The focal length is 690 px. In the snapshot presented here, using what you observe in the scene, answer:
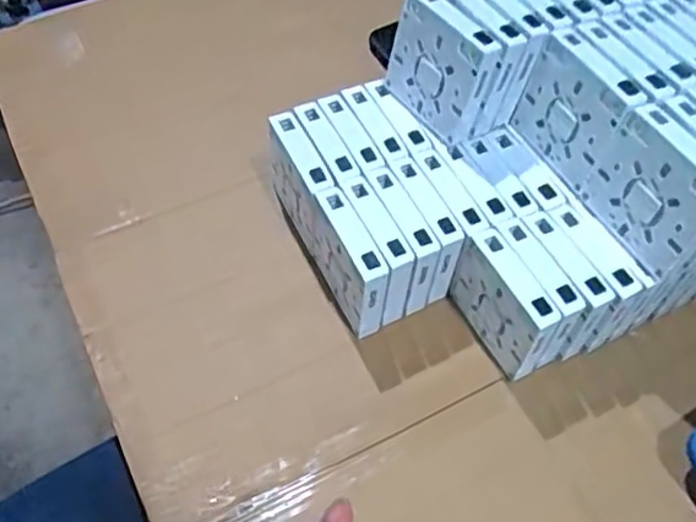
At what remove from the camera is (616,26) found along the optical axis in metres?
0.508

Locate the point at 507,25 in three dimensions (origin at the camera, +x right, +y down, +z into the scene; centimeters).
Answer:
(11.5, -17.0, 50.1)

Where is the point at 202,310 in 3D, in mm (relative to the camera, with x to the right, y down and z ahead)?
(-119, 41, 571)

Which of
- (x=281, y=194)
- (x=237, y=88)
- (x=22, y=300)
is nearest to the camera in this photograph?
(x=281, y=194)

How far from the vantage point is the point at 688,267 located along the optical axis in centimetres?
49.0

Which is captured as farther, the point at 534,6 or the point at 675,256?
the point at 534,6

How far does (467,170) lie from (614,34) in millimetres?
142

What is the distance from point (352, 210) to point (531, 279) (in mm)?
139

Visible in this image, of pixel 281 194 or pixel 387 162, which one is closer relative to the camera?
pixel 387 162

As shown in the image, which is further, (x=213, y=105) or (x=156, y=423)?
(x=213, y=105)

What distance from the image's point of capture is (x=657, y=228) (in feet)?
1.540

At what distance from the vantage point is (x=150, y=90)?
695mm

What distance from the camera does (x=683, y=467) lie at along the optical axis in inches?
19.87

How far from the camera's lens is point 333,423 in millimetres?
507

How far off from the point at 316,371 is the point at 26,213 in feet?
4.027

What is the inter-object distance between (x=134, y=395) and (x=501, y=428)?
0.274m

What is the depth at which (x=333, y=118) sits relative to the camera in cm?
57.0

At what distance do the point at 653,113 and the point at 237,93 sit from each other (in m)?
0.400

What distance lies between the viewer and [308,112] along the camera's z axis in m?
0.570

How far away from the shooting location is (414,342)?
54.7 cm

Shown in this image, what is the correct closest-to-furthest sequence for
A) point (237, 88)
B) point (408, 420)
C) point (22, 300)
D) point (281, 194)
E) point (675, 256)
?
point (675, 256) → point (408, 420) → point (281, 194) → point (237, 88) → point (22, 300)

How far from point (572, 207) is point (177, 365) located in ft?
1.066

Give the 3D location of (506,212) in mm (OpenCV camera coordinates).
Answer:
(119, -36, 519)
